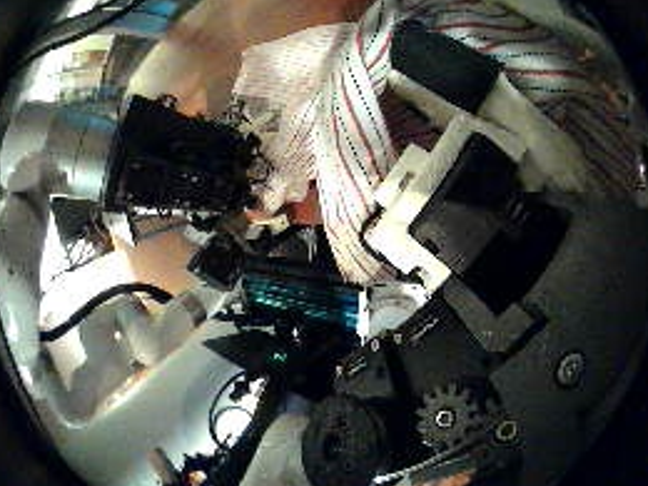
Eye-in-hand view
Find the difference in distance from the camera, the surface at (307, 272) versus the surface at (223, 203). 248 mm.
